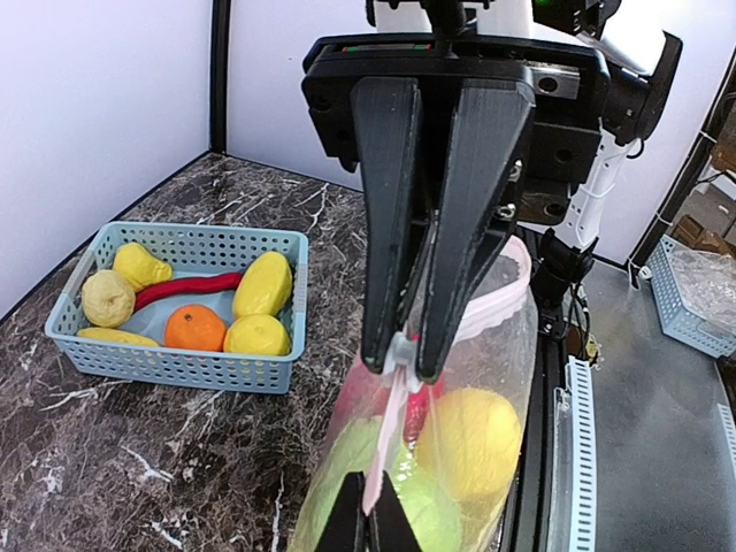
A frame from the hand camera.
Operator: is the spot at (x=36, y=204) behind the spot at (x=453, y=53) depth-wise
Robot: yes
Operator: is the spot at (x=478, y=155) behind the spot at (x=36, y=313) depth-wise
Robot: no
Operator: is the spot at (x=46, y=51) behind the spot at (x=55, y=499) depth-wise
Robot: yes
